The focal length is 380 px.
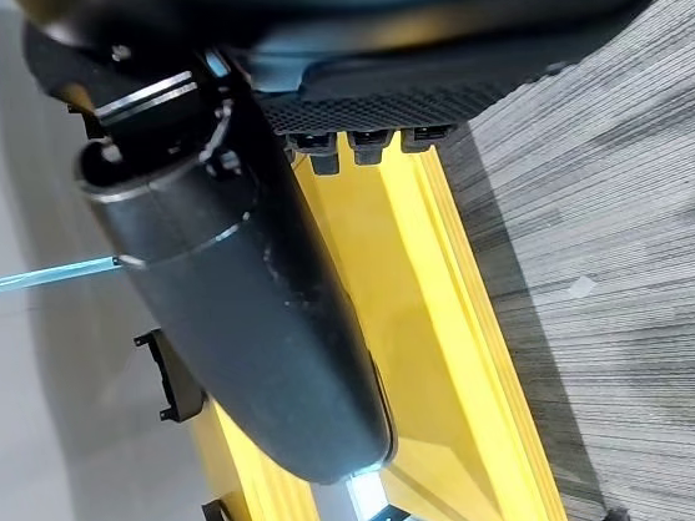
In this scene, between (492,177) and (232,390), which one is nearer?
(232,390)

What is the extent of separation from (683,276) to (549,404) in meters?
0.35

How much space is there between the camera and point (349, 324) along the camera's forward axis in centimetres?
7.5

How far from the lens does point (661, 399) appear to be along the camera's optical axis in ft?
2.07

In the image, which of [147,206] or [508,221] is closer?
[147,206]

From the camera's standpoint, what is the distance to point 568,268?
2.328 feet

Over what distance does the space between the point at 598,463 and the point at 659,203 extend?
0.49 metres

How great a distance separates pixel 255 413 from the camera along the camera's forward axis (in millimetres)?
74

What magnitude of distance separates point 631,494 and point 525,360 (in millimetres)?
275

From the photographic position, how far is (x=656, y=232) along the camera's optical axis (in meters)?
0.60

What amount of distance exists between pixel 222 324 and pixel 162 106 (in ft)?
0.11

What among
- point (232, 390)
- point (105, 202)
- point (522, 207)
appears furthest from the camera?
point (522, 207)

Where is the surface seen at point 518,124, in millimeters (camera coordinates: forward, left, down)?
(732, -322, -260)

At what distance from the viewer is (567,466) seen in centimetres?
77.8

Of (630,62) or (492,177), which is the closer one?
(630,62)

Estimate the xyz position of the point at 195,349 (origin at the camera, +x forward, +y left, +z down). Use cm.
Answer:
(6.4, 2.7, 1.5)

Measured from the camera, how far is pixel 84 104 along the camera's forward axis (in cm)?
4.7

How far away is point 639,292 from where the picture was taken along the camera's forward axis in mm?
629

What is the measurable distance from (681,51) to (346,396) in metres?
0.72

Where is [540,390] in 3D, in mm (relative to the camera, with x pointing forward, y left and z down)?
(796, -396, 267)

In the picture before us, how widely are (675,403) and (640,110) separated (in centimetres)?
45.9

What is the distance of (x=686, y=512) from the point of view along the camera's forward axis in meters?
0.63

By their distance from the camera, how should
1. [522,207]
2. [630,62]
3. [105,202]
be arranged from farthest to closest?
[522,207] → [630,62] → [105,202]
